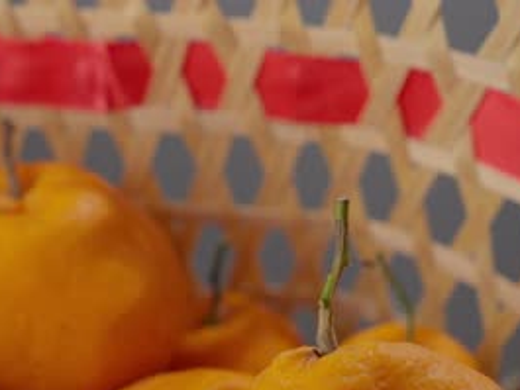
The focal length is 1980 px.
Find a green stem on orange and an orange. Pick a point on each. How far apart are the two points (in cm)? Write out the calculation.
Green stem on orange: pixel (332, 283), depth ≈ 36.8 cm
Orange: pixel (34, 285), depth ≈ 43.8 cm
Offset in the image plane ≈ 5.8 cm
Depth offset = 43.8 − 36.8 = 7.0 cm
Straight-line distance = √(offset in the image plane² + depth offset²) = √(5.8² + 7.0²) = 9.1 cm
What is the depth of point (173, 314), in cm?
46.1
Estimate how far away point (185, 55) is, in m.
0.504
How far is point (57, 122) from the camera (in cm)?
51.8
